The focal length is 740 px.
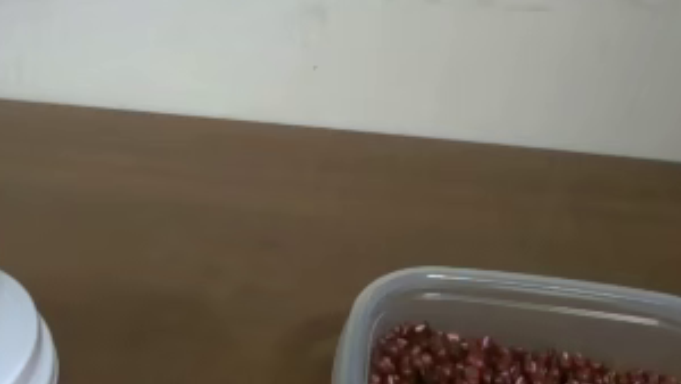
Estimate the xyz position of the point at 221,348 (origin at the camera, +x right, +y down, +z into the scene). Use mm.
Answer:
(-62, 81, 376)

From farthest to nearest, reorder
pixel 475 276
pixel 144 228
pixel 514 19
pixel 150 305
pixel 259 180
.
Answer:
pixel 514 19
pixel 259 180
pixel 144 228
pixel 150 305
pixel 475 276

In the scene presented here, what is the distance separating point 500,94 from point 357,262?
0.229 meters

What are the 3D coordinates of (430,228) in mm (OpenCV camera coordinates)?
(59, 24, 497)

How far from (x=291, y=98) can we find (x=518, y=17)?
193 millimetres

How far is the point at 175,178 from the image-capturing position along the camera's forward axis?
1.765 ft

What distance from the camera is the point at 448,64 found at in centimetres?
60.1

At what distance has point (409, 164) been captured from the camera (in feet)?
1.909

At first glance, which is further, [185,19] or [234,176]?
[185,19]

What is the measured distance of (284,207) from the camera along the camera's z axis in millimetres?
510

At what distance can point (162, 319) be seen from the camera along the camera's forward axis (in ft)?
1.290

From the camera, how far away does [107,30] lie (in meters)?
0.618

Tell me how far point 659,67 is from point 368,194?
0.818 ft

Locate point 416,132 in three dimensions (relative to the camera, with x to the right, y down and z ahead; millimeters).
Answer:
(63, -50, 631)

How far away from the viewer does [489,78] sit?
1.978 ft

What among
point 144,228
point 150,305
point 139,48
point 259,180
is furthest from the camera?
point 139,48

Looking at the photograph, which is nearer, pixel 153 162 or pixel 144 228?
pixel 144 228

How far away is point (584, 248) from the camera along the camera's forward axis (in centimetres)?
48.6

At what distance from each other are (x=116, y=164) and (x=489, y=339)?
0.341 m

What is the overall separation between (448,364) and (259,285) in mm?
159

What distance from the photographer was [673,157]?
617mm

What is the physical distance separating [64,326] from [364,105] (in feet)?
1.074
